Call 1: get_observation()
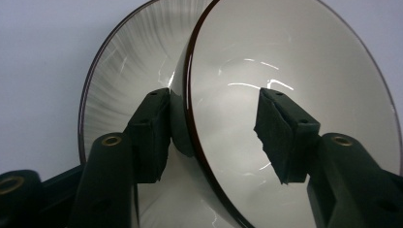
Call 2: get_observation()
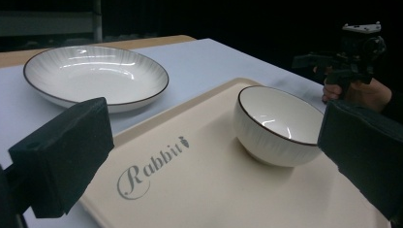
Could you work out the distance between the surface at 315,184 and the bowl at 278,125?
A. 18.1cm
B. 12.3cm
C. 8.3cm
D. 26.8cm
C.
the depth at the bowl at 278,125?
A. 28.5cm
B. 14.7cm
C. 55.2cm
A.
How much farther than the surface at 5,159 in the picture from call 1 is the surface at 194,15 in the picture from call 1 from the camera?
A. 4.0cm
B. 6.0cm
A.
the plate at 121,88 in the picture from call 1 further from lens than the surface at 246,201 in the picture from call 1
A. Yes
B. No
B.
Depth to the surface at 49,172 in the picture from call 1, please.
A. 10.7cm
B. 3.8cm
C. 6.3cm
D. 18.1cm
A.
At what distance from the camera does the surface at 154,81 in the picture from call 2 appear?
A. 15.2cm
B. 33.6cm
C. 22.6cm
B.
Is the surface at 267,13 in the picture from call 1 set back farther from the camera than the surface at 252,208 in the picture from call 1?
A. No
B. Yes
A.
